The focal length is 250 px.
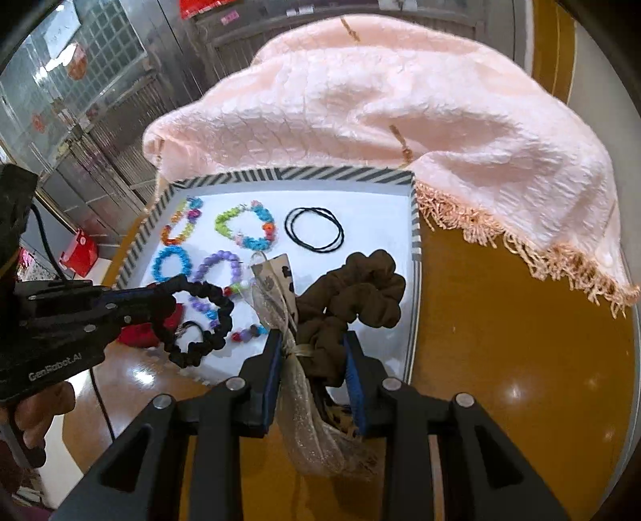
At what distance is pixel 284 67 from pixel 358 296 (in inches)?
14.69

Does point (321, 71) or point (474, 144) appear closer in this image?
point (474, 144)

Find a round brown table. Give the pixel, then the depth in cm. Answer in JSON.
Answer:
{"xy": [500, 320], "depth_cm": 16.9}

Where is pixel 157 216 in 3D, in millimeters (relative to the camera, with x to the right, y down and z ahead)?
(-216, -81, 293)

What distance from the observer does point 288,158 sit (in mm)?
307

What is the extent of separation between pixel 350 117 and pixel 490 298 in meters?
0.25

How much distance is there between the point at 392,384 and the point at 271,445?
146mm

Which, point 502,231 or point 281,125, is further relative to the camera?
point 281,125

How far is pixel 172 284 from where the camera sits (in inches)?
5.75

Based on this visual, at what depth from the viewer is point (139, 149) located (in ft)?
2.40

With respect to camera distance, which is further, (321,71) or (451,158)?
(321,71)

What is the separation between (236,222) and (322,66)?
0.27m

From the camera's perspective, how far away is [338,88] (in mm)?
225

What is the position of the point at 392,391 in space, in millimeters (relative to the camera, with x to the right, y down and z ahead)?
(27, 39, 72)

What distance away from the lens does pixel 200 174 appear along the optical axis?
1.106 ft

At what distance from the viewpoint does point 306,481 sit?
0.14 m

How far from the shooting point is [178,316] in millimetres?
229

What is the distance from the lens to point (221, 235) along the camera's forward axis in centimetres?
27.4
